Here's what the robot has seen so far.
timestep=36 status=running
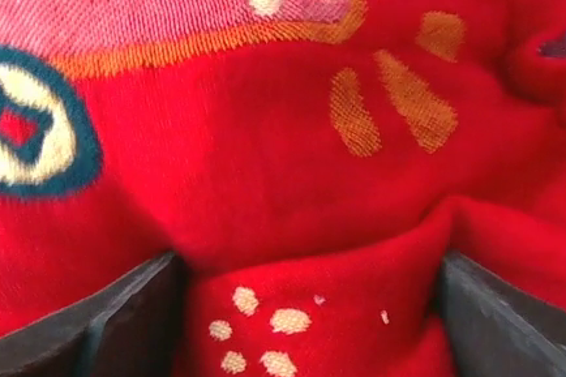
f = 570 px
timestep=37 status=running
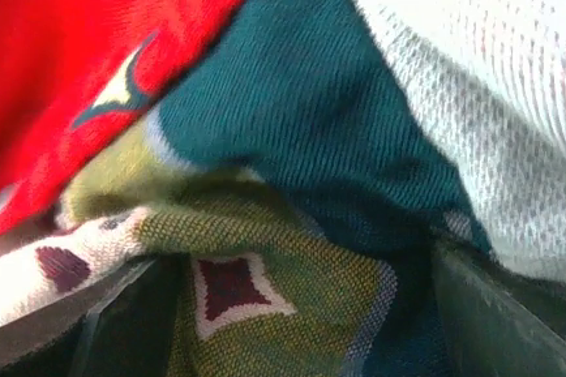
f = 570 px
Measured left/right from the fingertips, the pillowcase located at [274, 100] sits 6 mm to the left.
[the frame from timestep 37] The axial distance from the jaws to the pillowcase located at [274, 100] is 5 mm.
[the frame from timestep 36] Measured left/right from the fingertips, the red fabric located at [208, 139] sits 19 mm to the left.
